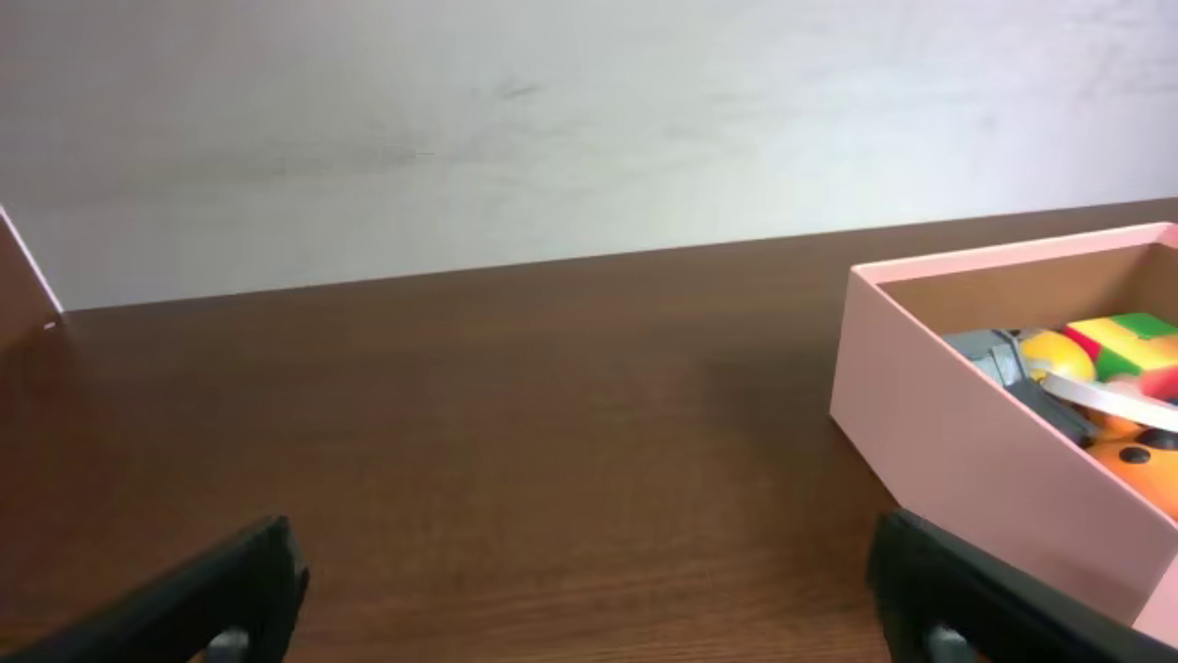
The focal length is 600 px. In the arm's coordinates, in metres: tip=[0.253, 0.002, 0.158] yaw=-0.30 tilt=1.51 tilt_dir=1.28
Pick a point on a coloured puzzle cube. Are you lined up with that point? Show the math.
Coloured puzzle cube: pixel (1127, 341)
Going straight down, the gripper lands: below the image
Gap right in the image: about 0.285 m
Gap up in the image: about 0.215 m
Image right, in the arm's axes = (cos(yaw), sin(yaw)) = (cos(-0.30), sin(-0.30)) = (0.955, -0.296)
Image up, in the arm's axes = (-sin(yaw), cos(yaw)) = (0.296, 0.955)
Move = gap right * image right + gap up * image up = 0.285 * (0.955, -0.296) + 0.215 * (0.296, 0.955) = (0.336, 0.121) m
Goal = tip + move = (0.253, 0.002) + (0.336, 0.121) = (0.589, 0.123) m
Distance to move = sqrt(0.336^2 + 0.121^2) = 0.357 m
Lined up (within 0.02 m)? 0.357 >= 0.02, so no
